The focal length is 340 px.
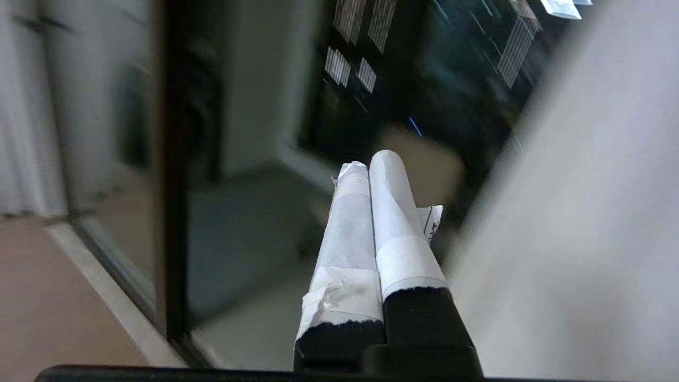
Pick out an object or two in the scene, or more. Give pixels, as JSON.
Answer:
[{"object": "curtains", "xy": [572, 239]}]

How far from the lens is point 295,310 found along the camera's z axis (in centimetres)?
174.9

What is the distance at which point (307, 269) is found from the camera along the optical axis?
79.13 inches
